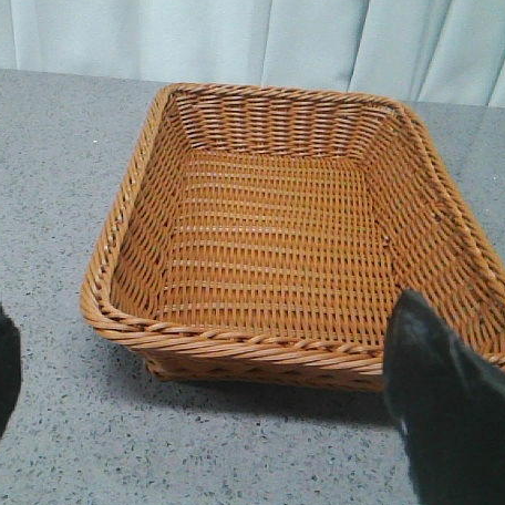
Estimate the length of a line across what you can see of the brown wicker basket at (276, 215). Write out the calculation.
True size ≈ 24.2 cm
Edge pixels: (104, 226), (492, 248)
Apparent size = √((492 − 104)² + (248 − 226)²) = 389 px
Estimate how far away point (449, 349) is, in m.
0.08
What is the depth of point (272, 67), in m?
0.70
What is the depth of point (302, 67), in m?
0.70
